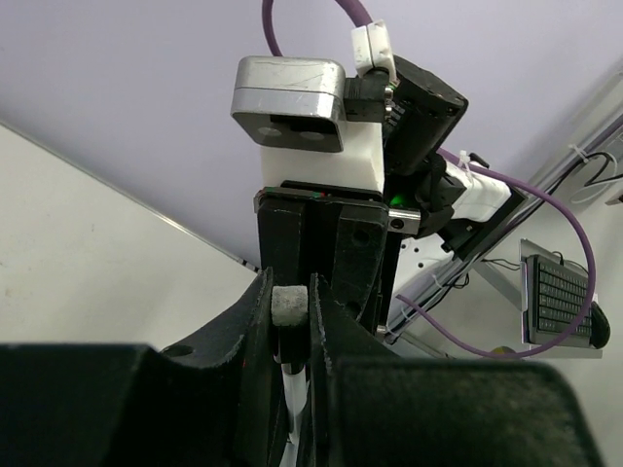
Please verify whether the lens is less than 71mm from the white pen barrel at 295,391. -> No.
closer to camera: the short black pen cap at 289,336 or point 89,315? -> The short black pen cap at 289,336.
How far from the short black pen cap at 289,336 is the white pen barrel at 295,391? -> 44mm.
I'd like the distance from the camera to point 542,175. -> 722mm.
